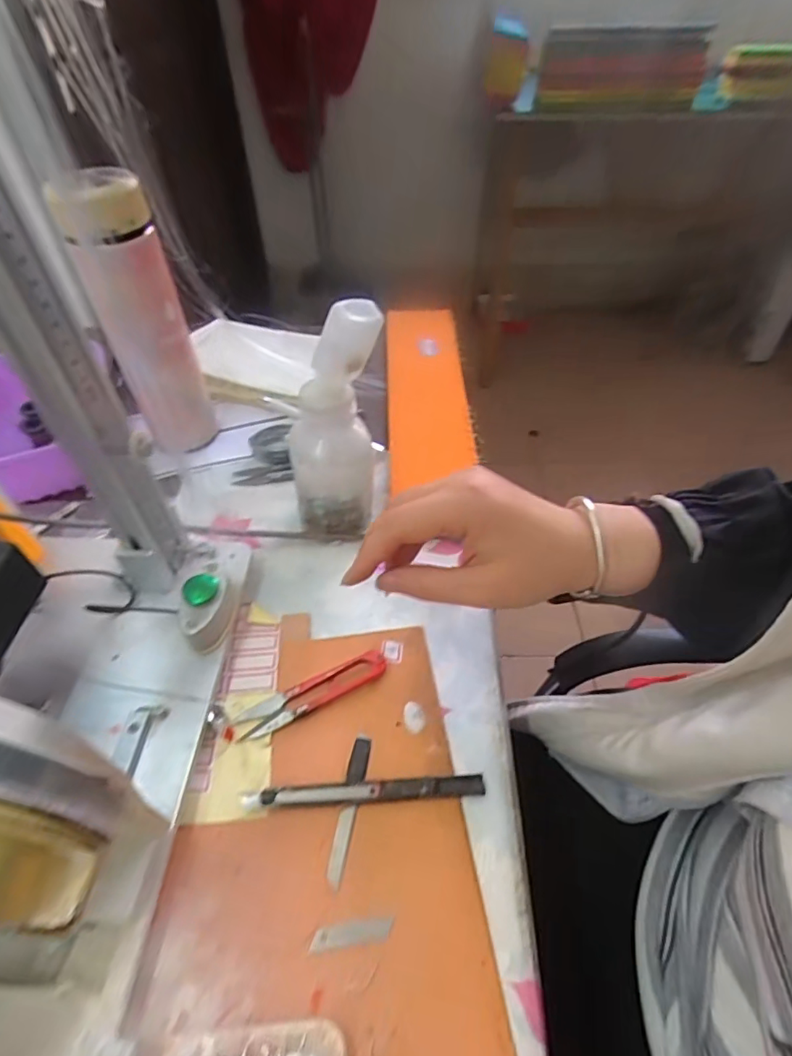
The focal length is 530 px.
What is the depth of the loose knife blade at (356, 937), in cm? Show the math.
Edge pixels: (311, 940), (392, 927)
Real size parallel to the image plane ≈ 4.1 cm
Size in pixels = sqrt((392 - 311)^2 + (940 - 927)^2) = 82 px
Distance from the camera = focal length * real size / size in pixels = 530 * 4.1 / 82 = 26.5 cm
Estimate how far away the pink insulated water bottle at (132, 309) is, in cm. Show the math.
Edge pixels: (83, 169), (202, 448)
Real size parallel to the image plane ≈ 25.2 cm
Size in pixels = sqrt((202 - 83)^2 + (448 - 169)^2) = 303 px
Distance from the camera = focal length * real size / size in pixels = 530 * 25.2 / 303 = 44.1 cm
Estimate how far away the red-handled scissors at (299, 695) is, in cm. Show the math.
Edge pixels: (228, 739), (385, 656)
Real size parallel to the image plane ≈ 11.5 cm
Size in pixels = sqrt((385 - 228)^2 + (739 - 656)^2) = 178 px
Distance from the camera = focal length * real size / size in pixels = 530 * 11.5 / 178 = 34.2 cm
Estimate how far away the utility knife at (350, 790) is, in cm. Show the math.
Edge pixels: (244, 801), (485, 784)
Real size parallel to the image plane ≈ 13.9 cm
Size in pixels = sqrt((485 - 244)^2 + (801 - 784)^2) = 242 px
Distance from the camera = focal length * real size / size in pixels = 530 * 13.9 / 242 = 30.4 cm
